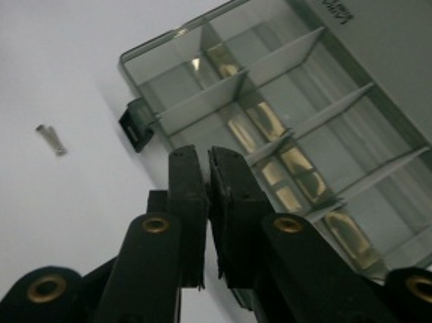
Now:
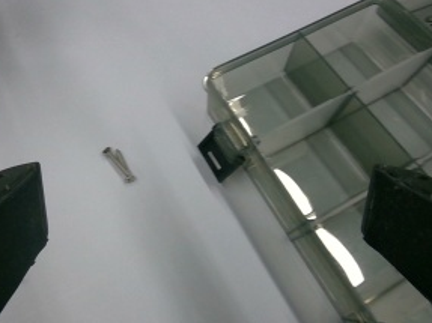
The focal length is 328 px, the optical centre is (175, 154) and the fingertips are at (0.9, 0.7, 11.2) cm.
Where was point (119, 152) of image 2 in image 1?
[51, 129]
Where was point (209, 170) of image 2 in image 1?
[129, 142]
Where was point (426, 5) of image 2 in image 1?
out of view
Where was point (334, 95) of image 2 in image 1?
[232, 74]
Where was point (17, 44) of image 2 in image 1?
out of view
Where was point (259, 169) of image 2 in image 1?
[163, 141]
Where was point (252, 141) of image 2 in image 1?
[155, 117]
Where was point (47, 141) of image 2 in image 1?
out of view
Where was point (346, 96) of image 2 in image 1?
[239, 75]
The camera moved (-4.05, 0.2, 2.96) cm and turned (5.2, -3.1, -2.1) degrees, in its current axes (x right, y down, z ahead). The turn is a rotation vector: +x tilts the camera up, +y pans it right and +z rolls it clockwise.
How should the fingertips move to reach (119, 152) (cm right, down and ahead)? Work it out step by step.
Same point in image 1: (51, 129)
Lens distortion: small
With the camera's turn undone = (51, 129) rotated by (-5.2, 3.1, 2.1) degrees = (72, 155)
Shift in x = 72 − 119 = -47 px
Pixels from centre = 72 − 175 = -103 px
Depth = (focal length × move right − pixels from centre × move ahead) ÷ shift = (328 × (-4.05) − (-103) × 2.96) ÷ (-47) = (-1328.4 − (-304.88)) ÷ (-47) = -1023.52 ÷ (-47) = 21.8 cm
Right of the camera = (x − centre x) × depth ÷ focal length = (119 − 175) × 21.8 ÷ 328 = -3.7 cm
Down from the camera = (y − centre y) × depth ÷ focal length = (152 − 154) × 21.8 ÷ 328 = -0.1 cm
From the fingertips = (right, down, depth) − fingertips = (-3.7, -0.1, 21.8) − (0.9, 0.7, 11.2) = (-4.6, -0.8, 10.6) cm
Between the fingers? no
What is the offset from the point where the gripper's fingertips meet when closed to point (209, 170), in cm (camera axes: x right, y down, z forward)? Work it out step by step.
Same point in image 1: (129, 142)
Lens distortion: small
With the camera's turn undone = (129, 142) rotated by (-5.2, 3.1, 2.1) degrees = (147, 170)
Shift in x = 147 − 209 = -62 px
Pixels from centre = 147 − 175 = -28 px
Depth = (focal length × move right − pixels from centre × move ahead) ÷ shift = (328 × (-4.05) − (-28) × 2.96) ÷ (-62) = (-1328.4 − (-82.88)) ÷ (-62) = -1245.52 ÷ (-62) = 20.1 cm
Right of the camera = (x − centre x) × depth ÷ focal length = (209 − 175) × 20.1 ÷ 328 = 2.1 cm
Down from the camera = (y − centre y) × depth ÷ focal length = (170 − 154) × 20.1 ÷ 328 = 1.0 cm
From the fingertips = (right, down, depth) − fingertips = (2.1, 1.0, 20.1) − (0.9, 0.7, 11.2) = (1.2, 0.3, 8.9) cm
Between the fingers? no
